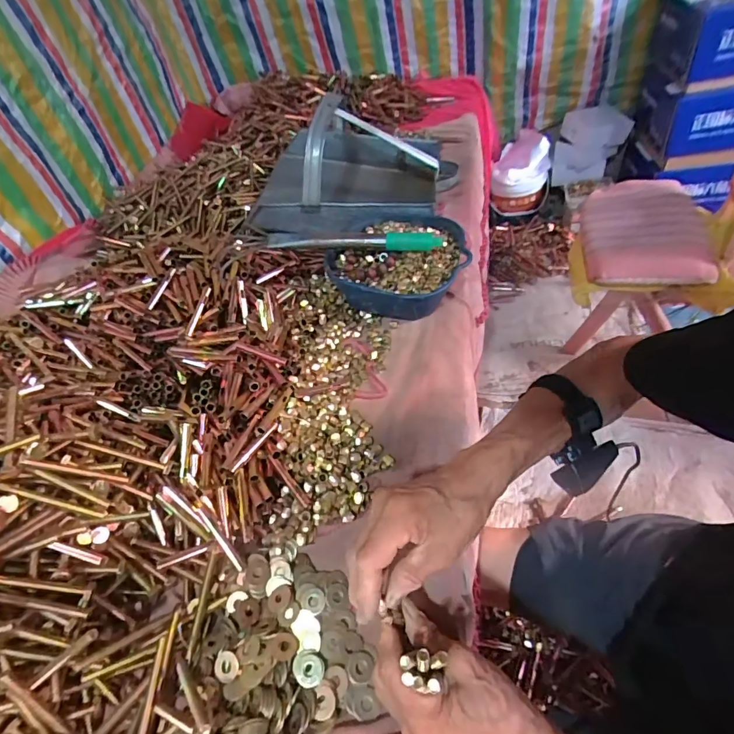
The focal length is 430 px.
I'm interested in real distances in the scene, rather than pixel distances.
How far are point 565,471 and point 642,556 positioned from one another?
0.651ft

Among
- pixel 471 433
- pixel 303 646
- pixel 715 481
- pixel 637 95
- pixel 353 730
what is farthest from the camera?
pixel 637 95

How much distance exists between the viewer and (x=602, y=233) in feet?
3.41

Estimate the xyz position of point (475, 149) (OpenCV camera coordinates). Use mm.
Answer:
(300, -602, 1199)

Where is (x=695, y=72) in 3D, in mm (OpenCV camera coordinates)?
(938, -842, 1240)

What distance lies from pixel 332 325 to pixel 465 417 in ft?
0.88

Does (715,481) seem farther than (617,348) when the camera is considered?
Yes

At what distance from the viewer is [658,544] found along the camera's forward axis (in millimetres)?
526

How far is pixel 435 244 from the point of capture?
669mm

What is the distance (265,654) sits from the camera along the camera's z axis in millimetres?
405

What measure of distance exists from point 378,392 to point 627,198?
96.9cm

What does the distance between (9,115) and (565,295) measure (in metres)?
1.49

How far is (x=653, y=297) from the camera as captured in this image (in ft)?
3.21

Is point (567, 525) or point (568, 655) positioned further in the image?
point (568, 655)

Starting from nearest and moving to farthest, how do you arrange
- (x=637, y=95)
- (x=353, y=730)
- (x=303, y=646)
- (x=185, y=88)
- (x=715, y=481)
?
(x=353, y=730) → (x=303, y=646) → (x=715, y=481) → (x=185, y=88) → (x=637, y=95)

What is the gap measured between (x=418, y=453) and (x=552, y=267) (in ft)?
3.76

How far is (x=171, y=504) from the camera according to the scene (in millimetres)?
512

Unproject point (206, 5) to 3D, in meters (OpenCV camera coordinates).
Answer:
(-0.480, -1.084, 1.302)

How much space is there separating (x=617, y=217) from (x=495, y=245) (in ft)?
1.68

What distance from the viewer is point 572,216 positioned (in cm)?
148.7

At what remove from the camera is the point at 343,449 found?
1.806 feet

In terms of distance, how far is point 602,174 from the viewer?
1647 mm
